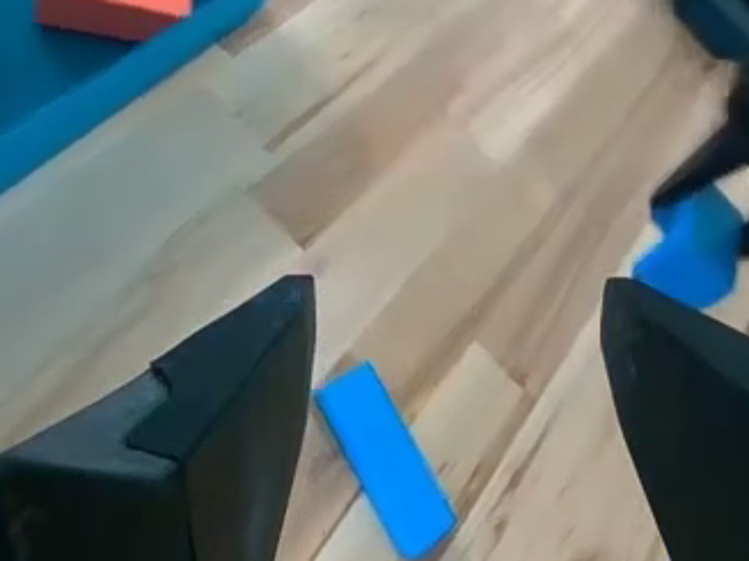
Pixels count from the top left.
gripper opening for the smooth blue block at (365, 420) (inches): 1
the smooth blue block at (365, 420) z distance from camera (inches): 12
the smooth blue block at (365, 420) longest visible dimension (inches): 3
